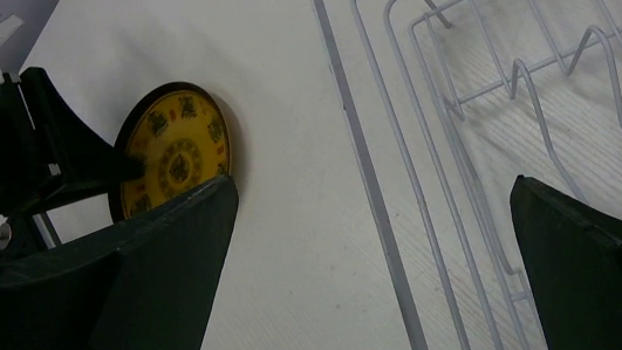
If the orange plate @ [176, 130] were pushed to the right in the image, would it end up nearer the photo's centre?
yes
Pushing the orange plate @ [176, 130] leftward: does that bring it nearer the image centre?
no
